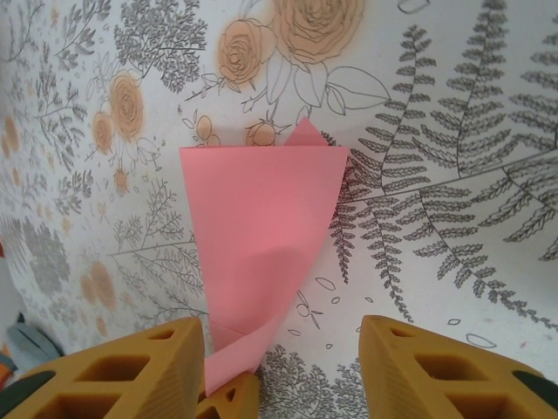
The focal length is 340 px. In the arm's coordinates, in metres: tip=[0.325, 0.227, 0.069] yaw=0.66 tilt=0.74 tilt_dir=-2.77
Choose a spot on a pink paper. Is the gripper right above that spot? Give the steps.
Pink paper: pixel (262, 201)
Where the gripper would land: (372, 269)
Error right in the picture ≈ -0.048 m
Error up in the picture ≈ 0.022 m
Picture right, in the arm's axes = (cos(yaw), sin(yaw)) = (cos(0.66), sin(0.66)) = (0.790, 0.613)
Picture up, in the arm's axes = (-sin(yaw), cos(yaw)) = (-0.613, 0.790)
Move = error right × picture right + error up × picture up = -0.048 × (0.790, 0.613) + 0.022 × (-0.613, 0.790) = (-0.051, -0.012) m
Target = tip + move = (0.325, 0.227) + (-0.051, -0.012) = (0.274, 0.215) m
Distance to move = √((-0.051)² + (-0.012)²) = 0.052 m
Lined up (within 0.02 m)? 0.052 ≥ 0.02, so no
